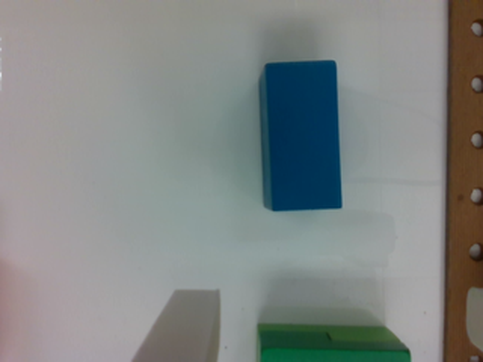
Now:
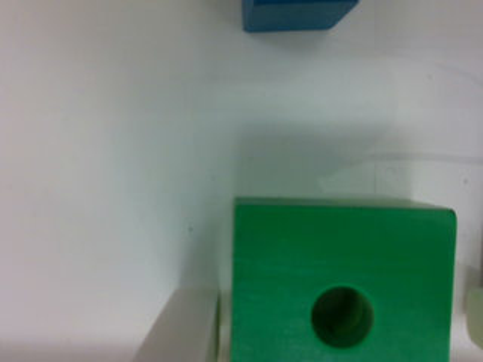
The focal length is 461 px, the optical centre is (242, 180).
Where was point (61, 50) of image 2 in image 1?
[137, 221]
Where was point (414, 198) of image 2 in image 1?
[387, 325]
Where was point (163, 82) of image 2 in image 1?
[208, 241]
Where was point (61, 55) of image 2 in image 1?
[137, 224]
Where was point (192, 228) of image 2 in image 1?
[227, 346]
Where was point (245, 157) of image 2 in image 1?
[265, 295]
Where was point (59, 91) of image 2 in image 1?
[135, 249]
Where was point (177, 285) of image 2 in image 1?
out of view
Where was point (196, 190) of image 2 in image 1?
[230, 319]
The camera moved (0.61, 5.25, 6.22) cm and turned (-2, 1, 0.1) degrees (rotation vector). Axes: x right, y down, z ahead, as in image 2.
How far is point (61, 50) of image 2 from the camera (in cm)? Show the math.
In image 1: (137, 221)
Lens distortion: small
Without the rotation = (137, 221) rotated by (2, -1, -0.1) degrees = (129, 205)
Parallax in y = 205 - 50 = 155 px
Pixels from centre = 205 - 180 = 25 px
Depth = (focal length * move down - pixels from centre * move ahead) / parallax = (461 * 5.25 - 25 * 6.22) / 155 = (2420.25 - 155.5) / 155 = 2264.75 / 155 = 14.6 cm
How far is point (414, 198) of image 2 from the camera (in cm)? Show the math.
In image 1: (387, 325)
Lens distortion: small
Without the rotation = (387, 325) rotated by (2, -1, -0.1) degrees = (377, 307)
Parallax in y = 307 - 198 = 109 px
Pixels from centre = 307 - 180 = 127 px
Depth = (focal length * move down - pixels from centre * move ahead) / parallax = (461 * 5.25 - 127 * 6.22) / 109 = (2420.25 - 789.94) / 109 = 1630.31 / 109 = 15.0 cm
